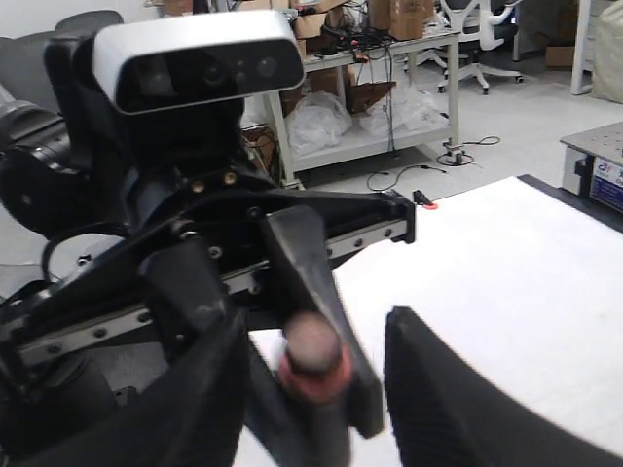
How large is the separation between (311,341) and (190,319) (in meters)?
0.034

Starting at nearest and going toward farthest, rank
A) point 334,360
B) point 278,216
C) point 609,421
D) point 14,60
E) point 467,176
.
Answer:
point 334,360 < point 278,216 < point 609,421 < point 14,60 < point 467,176

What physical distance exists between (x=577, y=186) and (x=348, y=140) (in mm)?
2030

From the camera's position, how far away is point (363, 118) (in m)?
2.916

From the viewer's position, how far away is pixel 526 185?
794mm

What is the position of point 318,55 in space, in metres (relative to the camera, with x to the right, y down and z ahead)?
(0.015, -0.811, 2.467)

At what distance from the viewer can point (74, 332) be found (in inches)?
6.00

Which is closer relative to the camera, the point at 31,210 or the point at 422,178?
the point at 31,210

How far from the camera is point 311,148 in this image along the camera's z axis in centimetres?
267.6

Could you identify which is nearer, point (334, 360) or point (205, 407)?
point (205, 407)

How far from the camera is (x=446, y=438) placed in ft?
0.242

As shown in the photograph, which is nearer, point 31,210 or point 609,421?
point 31,210

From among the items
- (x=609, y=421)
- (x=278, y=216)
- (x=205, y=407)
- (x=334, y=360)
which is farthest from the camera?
(x=609, y=421)

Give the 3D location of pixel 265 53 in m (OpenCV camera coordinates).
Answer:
(-0.017, -0.054, 0.163)

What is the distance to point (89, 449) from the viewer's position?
64mm

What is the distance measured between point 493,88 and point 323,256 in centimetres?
409.8

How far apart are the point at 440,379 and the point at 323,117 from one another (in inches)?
107.67

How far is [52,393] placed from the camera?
393 mm

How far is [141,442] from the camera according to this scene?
0.066 meters

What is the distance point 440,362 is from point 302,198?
0.302 ft

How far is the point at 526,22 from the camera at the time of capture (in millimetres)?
4159

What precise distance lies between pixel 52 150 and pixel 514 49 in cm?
471.7

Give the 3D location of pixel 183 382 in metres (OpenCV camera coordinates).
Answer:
(-0.023, 0.029, 0.082)
